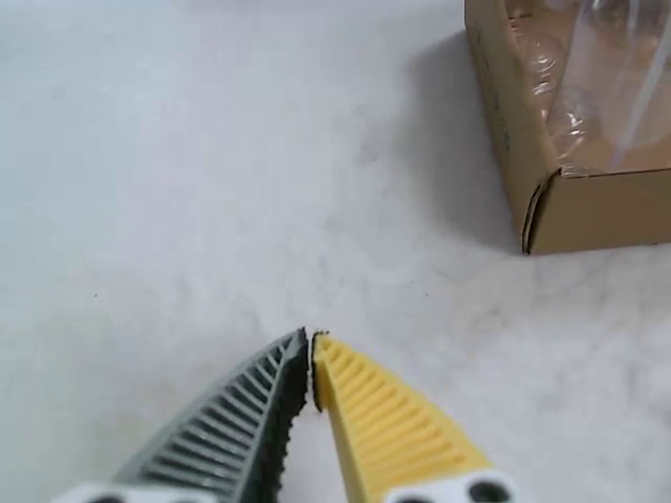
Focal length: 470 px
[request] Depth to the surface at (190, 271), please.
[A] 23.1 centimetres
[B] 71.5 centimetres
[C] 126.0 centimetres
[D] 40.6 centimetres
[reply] [A]
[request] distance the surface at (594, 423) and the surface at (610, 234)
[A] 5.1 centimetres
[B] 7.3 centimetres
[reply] [B]
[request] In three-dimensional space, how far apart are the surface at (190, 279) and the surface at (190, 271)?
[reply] 0.4 centimetres
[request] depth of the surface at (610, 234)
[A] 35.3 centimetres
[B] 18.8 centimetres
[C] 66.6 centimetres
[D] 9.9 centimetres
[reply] [B]
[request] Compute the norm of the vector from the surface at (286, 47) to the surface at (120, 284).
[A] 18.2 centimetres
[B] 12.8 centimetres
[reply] [A]
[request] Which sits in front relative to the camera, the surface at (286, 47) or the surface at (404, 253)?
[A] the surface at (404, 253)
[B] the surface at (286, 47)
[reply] [A]
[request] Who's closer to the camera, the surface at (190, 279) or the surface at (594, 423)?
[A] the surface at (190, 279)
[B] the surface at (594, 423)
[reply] [B]
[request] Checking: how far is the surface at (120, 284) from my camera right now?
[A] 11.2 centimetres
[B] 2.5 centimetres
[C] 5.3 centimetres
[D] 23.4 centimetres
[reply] [D]
